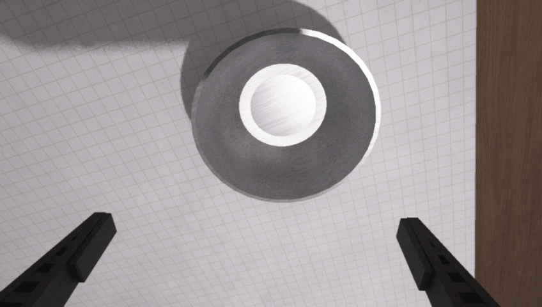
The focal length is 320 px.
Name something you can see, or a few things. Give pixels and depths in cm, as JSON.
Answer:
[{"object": "bowl", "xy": [286, 115], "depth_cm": 25.6}]

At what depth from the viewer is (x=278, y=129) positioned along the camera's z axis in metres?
0.26

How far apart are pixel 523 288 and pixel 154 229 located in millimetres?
1883

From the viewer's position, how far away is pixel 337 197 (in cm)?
30.2

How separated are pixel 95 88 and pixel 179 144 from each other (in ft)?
0.24

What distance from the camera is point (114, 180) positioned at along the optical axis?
0.29m

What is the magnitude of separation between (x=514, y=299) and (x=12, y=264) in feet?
6.58

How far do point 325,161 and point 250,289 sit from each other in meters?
0.19

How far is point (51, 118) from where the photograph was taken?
256mm

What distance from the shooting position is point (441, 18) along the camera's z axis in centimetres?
22.8

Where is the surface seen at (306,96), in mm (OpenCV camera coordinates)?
(27, -44, 249)

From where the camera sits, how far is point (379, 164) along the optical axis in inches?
11.23

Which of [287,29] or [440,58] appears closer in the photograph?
[287,29]

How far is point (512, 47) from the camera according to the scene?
982mm

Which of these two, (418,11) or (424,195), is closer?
(418,11)

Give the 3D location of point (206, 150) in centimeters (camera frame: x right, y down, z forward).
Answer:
(-4.6, -0.2, 23.0)

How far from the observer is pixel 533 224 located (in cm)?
133.8

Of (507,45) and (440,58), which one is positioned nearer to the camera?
(440,58)
